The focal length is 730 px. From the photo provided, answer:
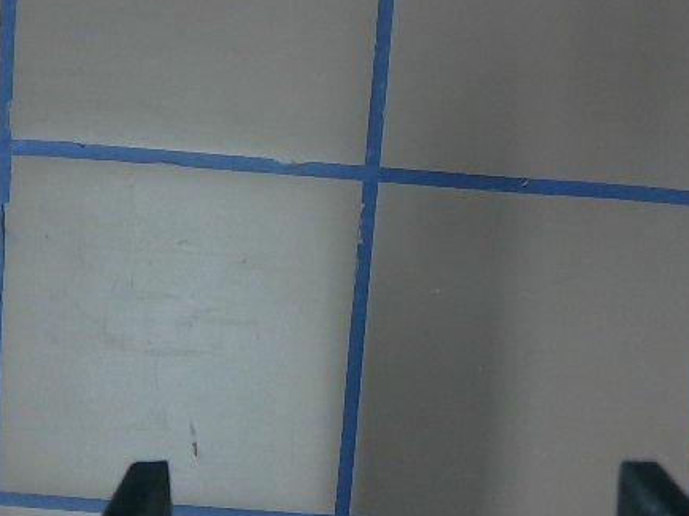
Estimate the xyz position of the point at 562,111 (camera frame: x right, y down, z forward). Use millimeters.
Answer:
(142, -95, 475)

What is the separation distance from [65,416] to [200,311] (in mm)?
116

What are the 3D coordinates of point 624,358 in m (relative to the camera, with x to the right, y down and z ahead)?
(0.188, 0.067, 0.501)

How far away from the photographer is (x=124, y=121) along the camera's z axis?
469mm

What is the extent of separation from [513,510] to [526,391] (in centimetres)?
8.4

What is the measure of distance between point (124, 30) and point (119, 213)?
118mm

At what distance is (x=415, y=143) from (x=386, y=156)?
2.0 centimetres

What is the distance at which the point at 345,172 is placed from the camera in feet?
1.566

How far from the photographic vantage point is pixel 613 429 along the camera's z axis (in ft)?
1.666

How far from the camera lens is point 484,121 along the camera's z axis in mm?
475

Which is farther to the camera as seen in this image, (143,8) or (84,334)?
(84,334)

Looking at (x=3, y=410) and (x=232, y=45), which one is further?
(x=3, y=410)

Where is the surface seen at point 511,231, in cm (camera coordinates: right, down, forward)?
(11.0, -1.8, 48.6)

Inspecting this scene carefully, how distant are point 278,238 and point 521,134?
17.3 centimetres

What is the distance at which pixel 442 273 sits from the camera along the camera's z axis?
19.25 inches

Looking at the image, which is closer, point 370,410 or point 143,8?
point 143,8

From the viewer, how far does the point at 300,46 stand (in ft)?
1.525

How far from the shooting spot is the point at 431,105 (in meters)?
0.472

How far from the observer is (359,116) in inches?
18.60

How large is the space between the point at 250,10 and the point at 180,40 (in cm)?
4.9

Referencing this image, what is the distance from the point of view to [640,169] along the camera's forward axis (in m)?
0.482
